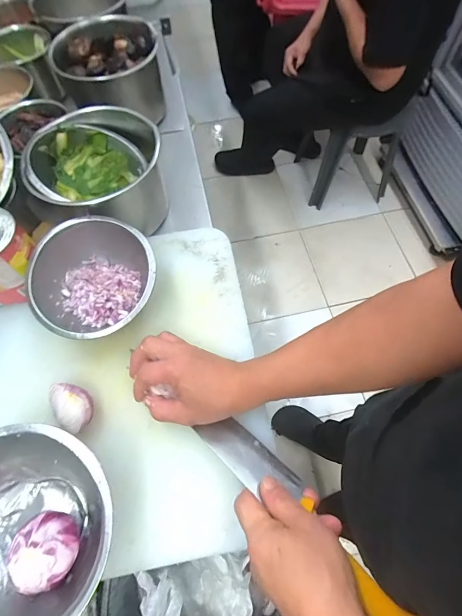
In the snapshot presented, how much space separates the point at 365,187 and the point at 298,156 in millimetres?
373

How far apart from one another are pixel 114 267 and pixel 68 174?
14.9 centimetres

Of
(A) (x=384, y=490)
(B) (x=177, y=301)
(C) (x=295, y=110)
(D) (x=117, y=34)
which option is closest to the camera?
(A) (x=384, y=490)

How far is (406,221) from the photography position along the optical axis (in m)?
1.556

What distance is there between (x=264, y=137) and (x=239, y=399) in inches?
59.08

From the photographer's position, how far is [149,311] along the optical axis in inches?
17.46

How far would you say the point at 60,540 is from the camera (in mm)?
313

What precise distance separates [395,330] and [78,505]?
0.357 meters

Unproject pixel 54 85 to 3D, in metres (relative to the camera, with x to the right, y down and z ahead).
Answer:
(-0.333, -0.421, 0.647)

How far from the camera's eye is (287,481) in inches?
13.30

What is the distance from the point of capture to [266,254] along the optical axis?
150.1cm

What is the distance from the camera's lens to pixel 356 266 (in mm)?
1444

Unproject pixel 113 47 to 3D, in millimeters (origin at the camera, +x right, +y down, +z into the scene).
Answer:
(-194, -428, 561)

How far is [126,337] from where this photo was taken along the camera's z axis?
43.1cm

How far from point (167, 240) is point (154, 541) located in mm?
357

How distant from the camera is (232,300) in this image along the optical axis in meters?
0.444

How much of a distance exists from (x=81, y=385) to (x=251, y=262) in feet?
3.761

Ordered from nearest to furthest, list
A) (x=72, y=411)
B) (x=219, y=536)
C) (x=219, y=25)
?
(x=219, y=536), (x=72, y=411), (x=219, y=25)

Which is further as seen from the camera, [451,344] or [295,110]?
[295,110]

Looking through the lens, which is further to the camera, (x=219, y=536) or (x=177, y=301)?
(x=177, y=301)

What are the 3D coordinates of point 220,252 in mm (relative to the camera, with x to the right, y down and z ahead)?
(-15, -76, 470)

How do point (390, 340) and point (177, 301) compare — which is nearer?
point (390, 340)

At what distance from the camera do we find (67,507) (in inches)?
13.97
